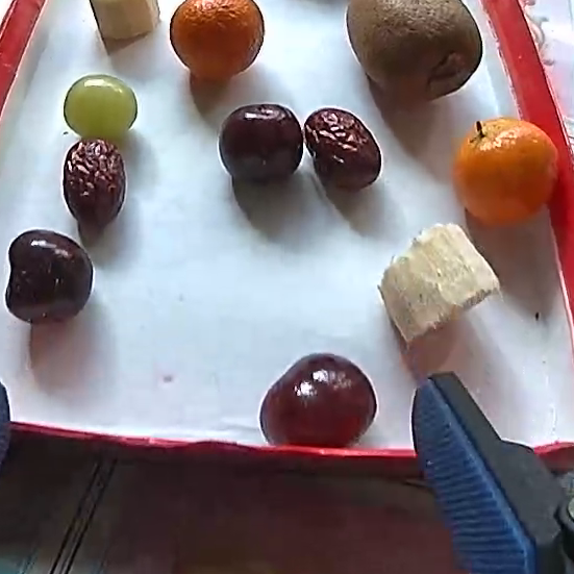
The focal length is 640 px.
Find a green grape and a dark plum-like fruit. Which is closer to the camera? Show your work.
Green grape: pixel (99, 108), depth ≈ 21.8 cm
Dark plum-like fruit: pixel (324, 404), depth ≈ 15.4 cm
Compare the depths: 15.4 < 21.8
Closer: dark plum-like fruit
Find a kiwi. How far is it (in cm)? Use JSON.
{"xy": [417, 42], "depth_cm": 21.4}
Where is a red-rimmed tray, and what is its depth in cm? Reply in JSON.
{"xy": [220, 282], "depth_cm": 19.8}
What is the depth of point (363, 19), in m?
0.228
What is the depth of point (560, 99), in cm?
24.9
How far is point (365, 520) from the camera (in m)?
0.157
